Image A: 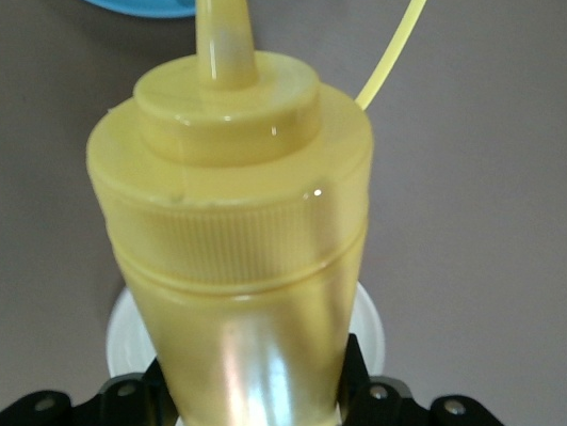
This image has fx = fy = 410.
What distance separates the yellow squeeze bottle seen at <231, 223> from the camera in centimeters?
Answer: 6.3 cm
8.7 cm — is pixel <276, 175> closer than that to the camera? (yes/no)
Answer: yes
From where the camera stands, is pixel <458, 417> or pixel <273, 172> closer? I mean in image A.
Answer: pixel <273, 172>
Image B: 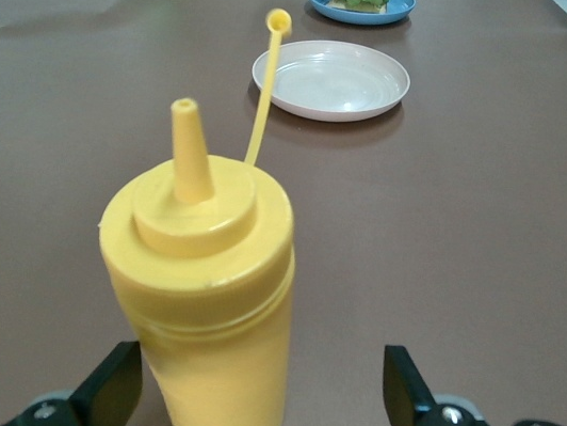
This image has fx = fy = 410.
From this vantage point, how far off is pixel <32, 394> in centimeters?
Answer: 25.2 cm
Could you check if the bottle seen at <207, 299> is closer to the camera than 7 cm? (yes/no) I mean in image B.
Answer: no
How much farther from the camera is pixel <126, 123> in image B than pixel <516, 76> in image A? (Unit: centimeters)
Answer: 18.9 cm
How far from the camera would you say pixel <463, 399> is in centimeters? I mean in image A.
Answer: 10.6 cm
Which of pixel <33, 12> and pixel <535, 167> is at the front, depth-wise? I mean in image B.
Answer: pixel <535, 167>
